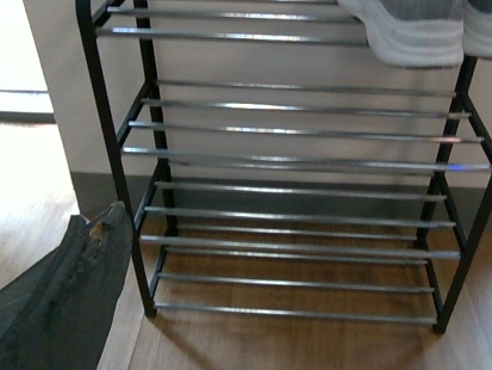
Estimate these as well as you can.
Input: What advance is still needed to bring the fingertips level with the shoe rack located at (109, 108) (millimeters)?
Output: 320 mm
Input: Quick one: is the shoe rack located at (109, 108) leftward of the tool tip? (yes/no)
Output: Yes
